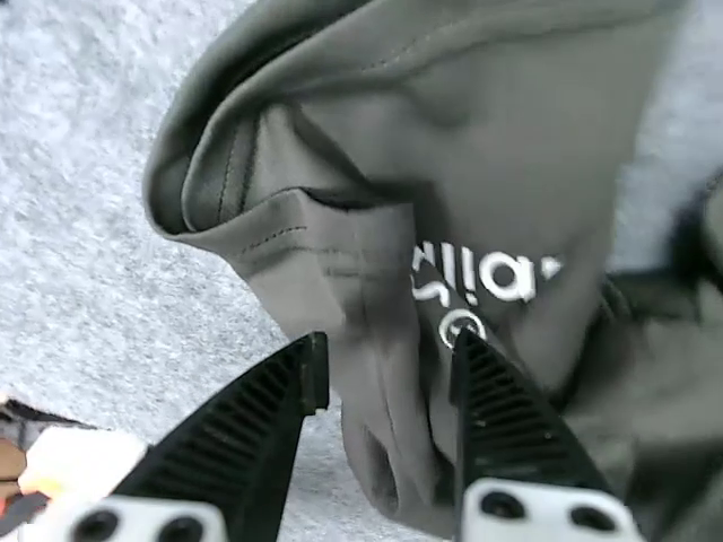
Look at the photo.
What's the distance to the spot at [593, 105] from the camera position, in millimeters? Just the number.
125
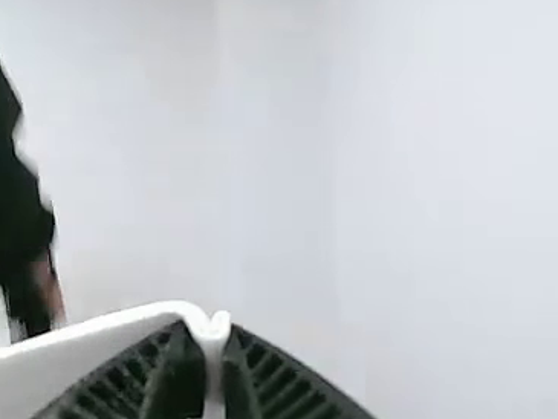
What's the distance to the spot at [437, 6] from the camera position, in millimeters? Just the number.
744
